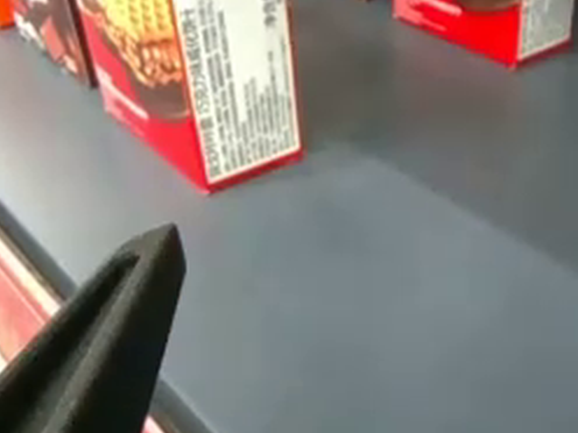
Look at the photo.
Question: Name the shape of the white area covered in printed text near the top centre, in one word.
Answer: Rectangular

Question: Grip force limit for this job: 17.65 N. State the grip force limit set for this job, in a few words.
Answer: 17.65 N

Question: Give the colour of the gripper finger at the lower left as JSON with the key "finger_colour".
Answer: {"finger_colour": "black"}

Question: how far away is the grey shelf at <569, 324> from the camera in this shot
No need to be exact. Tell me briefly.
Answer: The grey shelf at <569, 324> has a depth from the camera of 23 centimeters.

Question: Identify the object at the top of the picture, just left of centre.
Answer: It is a red box with a picture of a waffle-like snack on it.

